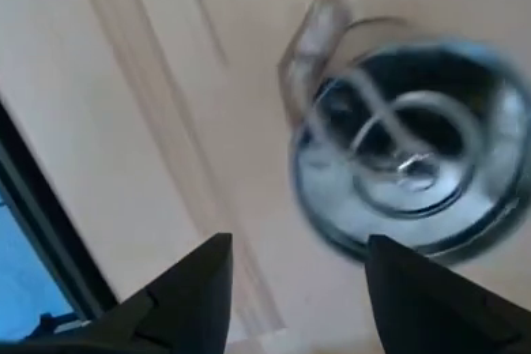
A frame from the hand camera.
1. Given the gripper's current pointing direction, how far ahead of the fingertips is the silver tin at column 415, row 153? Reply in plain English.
The axial distance from the jaws to the silver tin at column 415, row 153 is 11.0 centimeters.
